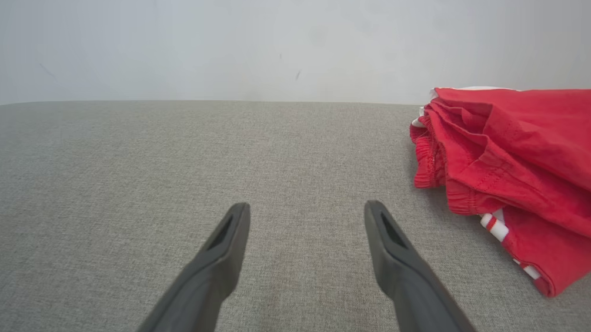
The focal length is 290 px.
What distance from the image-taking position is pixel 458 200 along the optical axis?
0.171 meters

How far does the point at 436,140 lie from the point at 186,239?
7.49 inches

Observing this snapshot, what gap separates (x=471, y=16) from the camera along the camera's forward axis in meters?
0.479

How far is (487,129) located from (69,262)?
0.899ft

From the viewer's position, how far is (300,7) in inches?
20.63

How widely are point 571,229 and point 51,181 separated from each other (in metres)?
0.388

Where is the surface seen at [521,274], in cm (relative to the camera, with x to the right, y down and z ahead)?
(13.8, 6.5, 15.7)

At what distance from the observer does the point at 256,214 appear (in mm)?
212

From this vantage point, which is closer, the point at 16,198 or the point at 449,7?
the point at 16,198

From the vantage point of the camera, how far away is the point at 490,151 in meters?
0.155

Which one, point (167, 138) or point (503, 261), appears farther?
point (167, 138)

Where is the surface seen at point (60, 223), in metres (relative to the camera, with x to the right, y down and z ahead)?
(-0.174, 0.043, 0.217)

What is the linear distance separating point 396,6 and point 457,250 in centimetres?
45.5

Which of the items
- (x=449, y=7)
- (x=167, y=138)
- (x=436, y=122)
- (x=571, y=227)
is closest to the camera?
(x=571, y=227)

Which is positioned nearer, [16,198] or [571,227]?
[571,227]

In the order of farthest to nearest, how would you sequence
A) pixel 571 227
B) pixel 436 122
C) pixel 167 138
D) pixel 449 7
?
pixel 449 7, pixel 167 138, pixel 436 122, pixel 571 227

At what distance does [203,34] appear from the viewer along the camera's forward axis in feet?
1.881

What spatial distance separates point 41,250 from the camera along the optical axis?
0.650 ft

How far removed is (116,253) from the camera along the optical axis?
19.1 cm

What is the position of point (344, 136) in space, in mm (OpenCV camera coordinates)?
(52, -31, 306)

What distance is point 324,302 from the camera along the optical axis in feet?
0.505

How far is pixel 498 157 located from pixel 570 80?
1.740 feet
